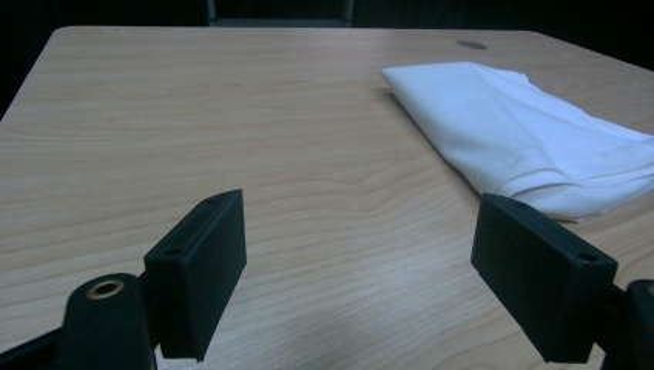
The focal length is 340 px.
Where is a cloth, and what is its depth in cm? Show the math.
Pixel: (526, 130)
Endpoints: (384, 78), (633, 196)
Size in pixels = sqrt((633 - 384)^2 + (196 - 78)^2) = 276 px
Real size ≈ 20.1 cm
Depth = focal length * real size / size in pixels = 340 * 20.1 / 276 = 24.8 cm
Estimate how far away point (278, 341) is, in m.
0.127
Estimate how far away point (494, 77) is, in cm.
30.7
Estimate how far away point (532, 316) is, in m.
0.073
